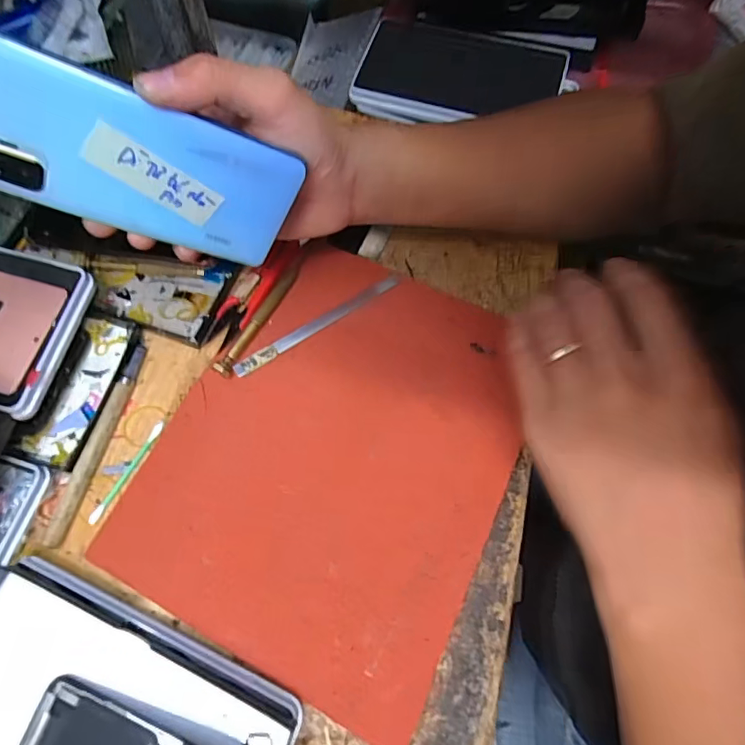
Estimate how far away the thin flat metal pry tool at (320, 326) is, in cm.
35.1
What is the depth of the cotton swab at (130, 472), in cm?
32.0
